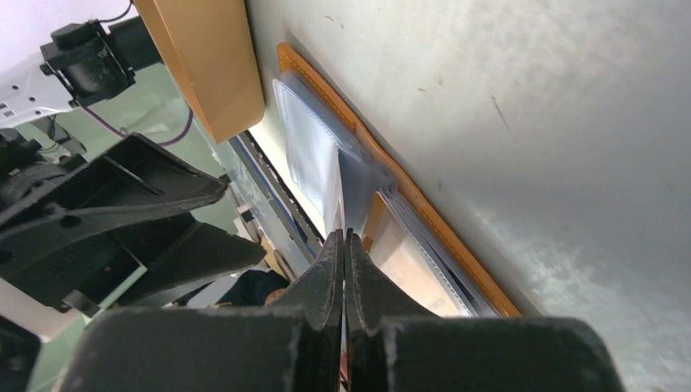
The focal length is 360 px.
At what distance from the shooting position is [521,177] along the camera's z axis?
87mm

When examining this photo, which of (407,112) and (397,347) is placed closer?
(397,347)

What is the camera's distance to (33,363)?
21.6 cm

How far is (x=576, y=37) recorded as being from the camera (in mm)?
60

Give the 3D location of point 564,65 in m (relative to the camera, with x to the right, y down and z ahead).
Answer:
(0.040, -0.024, 0.065)

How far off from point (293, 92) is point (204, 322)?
0.458ft

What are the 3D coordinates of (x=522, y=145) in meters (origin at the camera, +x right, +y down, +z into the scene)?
(0.040, -0.012, 0.082)

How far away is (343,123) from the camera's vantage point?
0.150 m

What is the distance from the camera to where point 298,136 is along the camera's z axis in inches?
6.91

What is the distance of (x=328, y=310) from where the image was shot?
0.072 meters

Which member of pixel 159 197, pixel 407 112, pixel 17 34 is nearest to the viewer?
pixel 407 112

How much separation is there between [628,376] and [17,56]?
982 mm

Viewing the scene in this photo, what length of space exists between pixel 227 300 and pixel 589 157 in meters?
1.150

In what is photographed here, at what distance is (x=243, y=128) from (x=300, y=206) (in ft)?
0.386

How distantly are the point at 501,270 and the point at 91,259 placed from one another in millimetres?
239

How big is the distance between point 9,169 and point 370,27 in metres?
0.315

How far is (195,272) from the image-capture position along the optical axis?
241 millimetres

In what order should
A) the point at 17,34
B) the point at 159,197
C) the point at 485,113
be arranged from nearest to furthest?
1. the point at 485,113
2. the point at 159,197
3. the point at 17,34

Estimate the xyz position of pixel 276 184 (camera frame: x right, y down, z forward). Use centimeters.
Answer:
(-7.3, -1.2, 38.5)

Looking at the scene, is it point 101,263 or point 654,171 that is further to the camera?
point 101,263

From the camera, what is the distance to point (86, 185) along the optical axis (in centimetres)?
20.9

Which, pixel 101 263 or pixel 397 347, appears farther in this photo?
pixel 101 263

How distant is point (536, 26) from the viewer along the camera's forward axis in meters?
0.065
